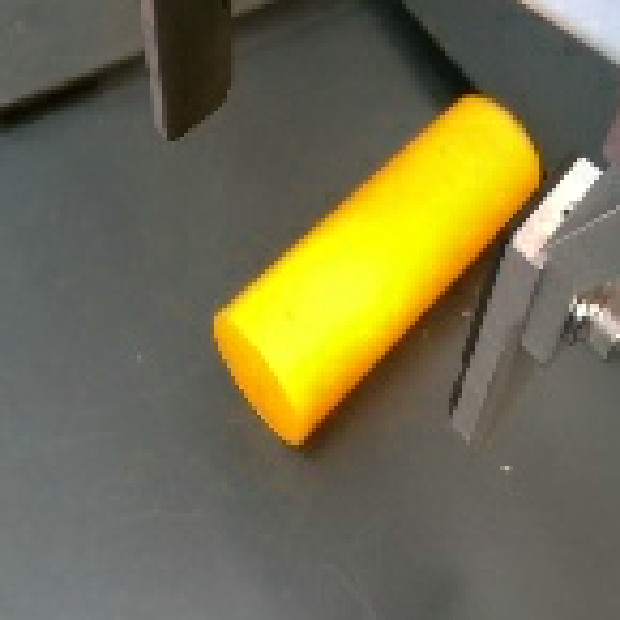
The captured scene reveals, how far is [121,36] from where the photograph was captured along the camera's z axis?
25.2 centimetres

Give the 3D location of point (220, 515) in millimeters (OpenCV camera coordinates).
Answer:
(-22, 38, 164)

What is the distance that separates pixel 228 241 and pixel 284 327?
0.186 ft

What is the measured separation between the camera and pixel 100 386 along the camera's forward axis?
18.5cm

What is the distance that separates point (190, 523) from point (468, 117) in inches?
4.74

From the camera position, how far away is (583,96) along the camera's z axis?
209mm

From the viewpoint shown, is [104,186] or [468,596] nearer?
[468,596]

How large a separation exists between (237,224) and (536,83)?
3.98 inches

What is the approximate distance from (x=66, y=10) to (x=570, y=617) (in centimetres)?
22.1

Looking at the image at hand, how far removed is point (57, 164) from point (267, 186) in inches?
2.97

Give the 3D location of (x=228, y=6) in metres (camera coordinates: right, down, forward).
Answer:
(-0.020, -0.055, 0.165)

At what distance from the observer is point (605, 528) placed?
162mm

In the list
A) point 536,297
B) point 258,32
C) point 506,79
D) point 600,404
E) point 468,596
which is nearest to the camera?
point 536,297

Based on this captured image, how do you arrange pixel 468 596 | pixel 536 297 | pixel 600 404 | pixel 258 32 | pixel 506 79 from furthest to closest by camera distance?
pixel 258 32 > pixel 506 79 > pixel 600 404 > pixel 468 596 > pixel 536 297

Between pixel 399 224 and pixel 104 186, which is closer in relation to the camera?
pixel 399 224

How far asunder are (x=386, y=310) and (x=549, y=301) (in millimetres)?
70

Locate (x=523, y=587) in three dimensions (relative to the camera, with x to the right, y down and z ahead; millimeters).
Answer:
(49, 48, 154)

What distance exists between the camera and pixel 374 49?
267mm

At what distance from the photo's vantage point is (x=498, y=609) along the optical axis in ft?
0.497

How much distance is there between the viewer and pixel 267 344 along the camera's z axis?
6.36 inches

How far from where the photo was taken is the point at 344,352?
0.167m

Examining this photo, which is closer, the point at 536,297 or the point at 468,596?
the point at 536,297

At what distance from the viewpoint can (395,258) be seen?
7.02 inches
